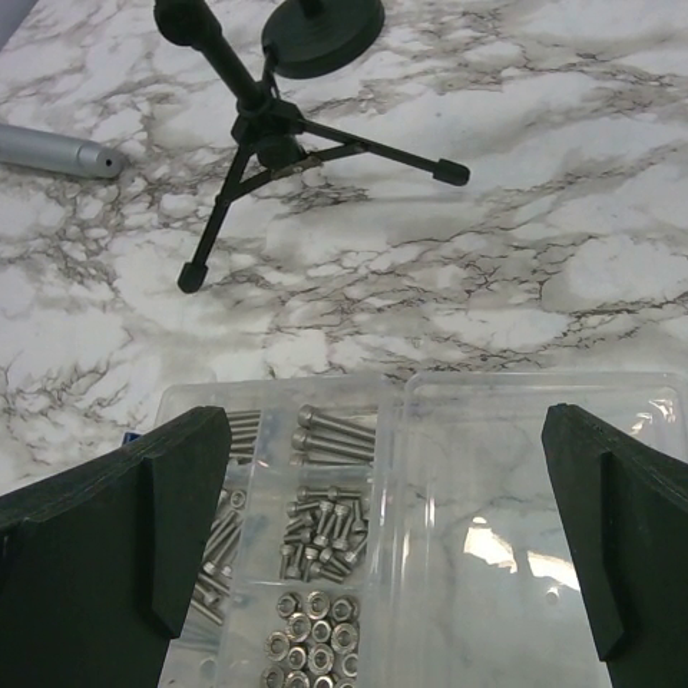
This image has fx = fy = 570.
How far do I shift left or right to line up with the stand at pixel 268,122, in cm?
Looks like 7 centimeters left.
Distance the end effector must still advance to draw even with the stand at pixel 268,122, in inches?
9 inches from the fingertips.
